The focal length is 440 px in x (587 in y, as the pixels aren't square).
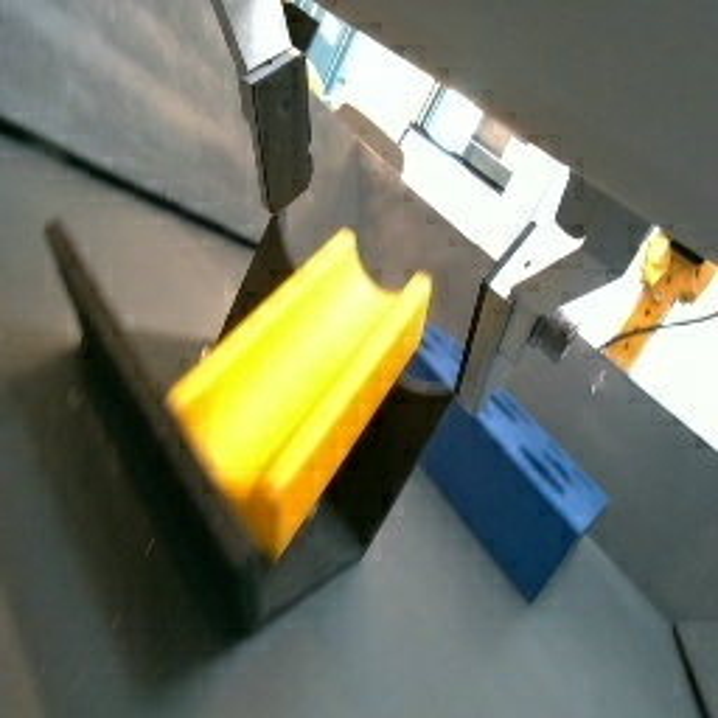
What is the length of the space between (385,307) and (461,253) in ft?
1.57

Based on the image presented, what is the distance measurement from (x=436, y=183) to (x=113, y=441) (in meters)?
2.26

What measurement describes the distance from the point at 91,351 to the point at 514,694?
220mm

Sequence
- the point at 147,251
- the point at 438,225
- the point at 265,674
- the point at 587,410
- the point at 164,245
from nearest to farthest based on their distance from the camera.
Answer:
the point at 265,674
the point at 147,251
the point at 164,245
the point at 587,410
the point at 438,225

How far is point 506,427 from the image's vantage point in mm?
357

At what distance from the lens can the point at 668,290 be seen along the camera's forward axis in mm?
559

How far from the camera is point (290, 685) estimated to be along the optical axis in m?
0.13

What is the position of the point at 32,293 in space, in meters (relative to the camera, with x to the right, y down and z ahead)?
(-0.136, -0.021, 0.184)

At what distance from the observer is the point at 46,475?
0.13 meters

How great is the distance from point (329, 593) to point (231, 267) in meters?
0.26

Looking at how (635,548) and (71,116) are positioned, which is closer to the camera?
(71,116)

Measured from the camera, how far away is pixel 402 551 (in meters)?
0.23

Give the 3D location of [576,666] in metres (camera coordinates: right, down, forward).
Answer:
(0.138, 0.141, 0.265)

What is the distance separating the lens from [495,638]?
0.23 m

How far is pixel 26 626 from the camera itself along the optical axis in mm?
101

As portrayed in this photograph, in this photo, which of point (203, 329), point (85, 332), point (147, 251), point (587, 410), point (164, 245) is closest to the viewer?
point (85, 332)

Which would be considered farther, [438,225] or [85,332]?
[438,225]

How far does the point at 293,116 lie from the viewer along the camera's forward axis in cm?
14.8

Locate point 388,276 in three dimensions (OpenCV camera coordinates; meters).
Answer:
(0.057, -0.095, 0.670)

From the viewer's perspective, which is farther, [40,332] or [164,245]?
[164,245]

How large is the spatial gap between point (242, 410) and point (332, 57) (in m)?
4.13

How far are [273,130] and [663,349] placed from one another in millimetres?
2395

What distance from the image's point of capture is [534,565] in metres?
0.28
